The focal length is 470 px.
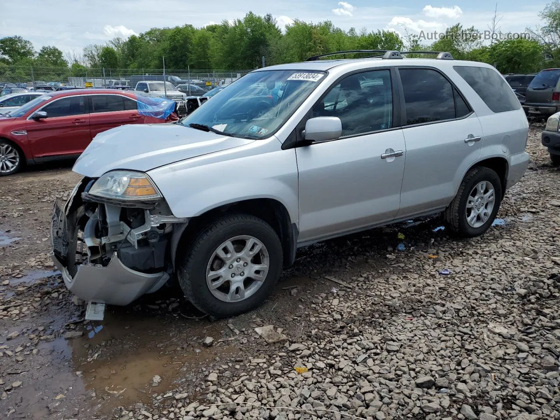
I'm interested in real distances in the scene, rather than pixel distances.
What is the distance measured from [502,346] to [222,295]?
2.02m

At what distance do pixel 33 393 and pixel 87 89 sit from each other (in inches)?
347

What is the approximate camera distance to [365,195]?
4.10 m

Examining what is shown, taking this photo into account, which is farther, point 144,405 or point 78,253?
point 78,253

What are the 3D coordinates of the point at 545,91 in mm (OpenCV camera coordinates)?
(8323, -3706, 14719)

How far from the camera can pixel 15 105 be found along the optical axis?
50.1ft

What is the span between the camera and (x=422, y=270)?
15.0ft

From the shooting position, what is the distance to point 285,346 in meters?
3.34

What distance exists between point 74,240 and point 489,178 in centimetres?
415

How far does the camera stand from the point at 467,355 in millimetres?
3174

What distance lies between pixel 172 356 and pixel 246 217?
43.2 inches

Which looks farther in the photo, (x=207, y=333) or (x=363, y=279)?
(x=363, y=279)

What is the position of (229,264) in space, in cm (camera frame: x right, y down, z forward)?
(-38, 40, 346)

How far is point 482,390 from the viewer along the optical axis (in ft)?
9.23

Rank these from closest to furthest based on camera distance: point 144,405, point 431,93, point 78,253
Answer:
point 144,405 → point 78,253 → point 431,93

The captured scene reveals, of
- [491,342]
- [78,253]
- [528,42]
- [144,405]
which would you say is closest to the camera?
[144,405]

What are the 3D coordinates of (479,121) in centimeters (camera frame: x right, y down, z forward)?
(207, -92, 486)

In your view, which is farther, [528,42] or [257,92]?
[528,42]

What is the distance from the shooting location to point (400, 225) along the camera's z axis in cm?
588

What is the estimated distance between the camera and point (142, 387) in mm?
2934

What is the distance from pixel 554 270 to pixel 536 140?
9.25m

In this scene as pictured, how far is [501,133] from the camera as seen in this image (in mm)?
5020

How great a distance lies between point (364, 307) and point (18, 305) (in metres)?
2.90
